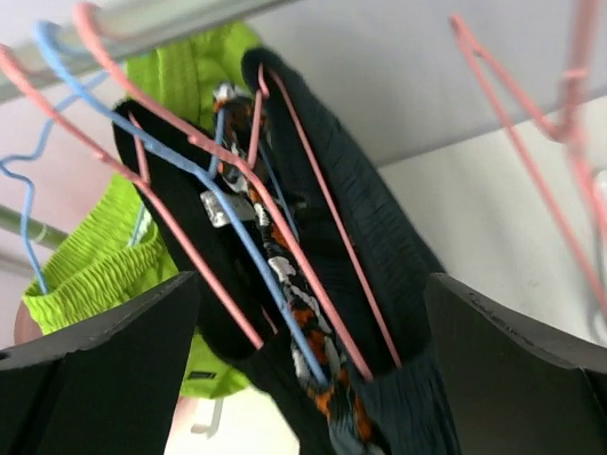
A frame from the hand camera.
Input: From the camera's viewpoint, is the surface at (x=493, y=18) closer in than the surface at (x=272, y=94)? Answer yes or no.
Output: no
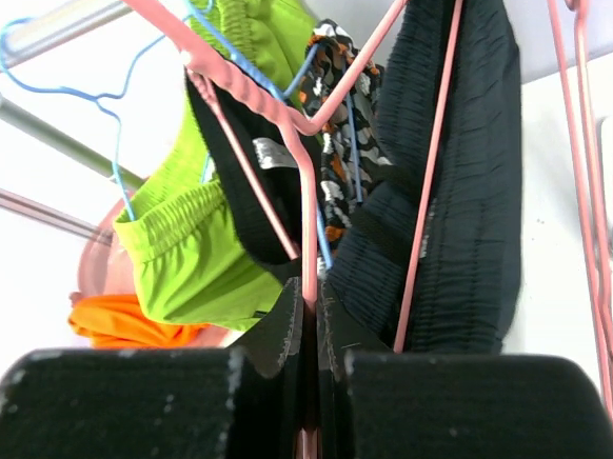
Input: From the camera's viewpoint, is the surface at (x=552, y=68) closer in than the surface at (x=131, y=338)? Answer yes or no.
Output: yes
